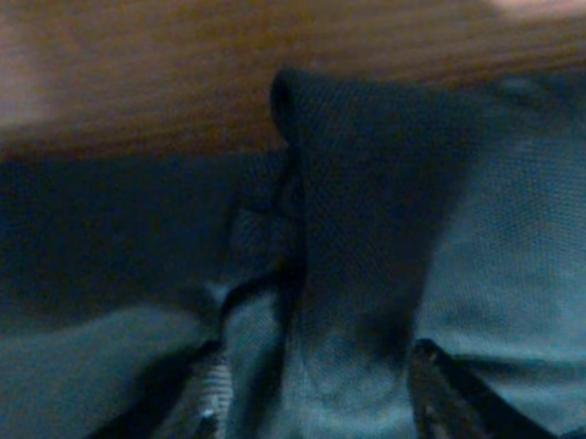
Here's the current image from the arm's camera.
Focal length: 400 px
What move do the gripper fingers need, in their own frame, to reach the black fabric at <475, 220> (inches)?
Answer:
right 1.5, up 1.2 and forward 0.5
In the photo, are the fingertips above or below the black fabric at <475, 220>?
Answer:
below
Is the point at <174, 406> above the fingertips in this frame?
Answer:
no
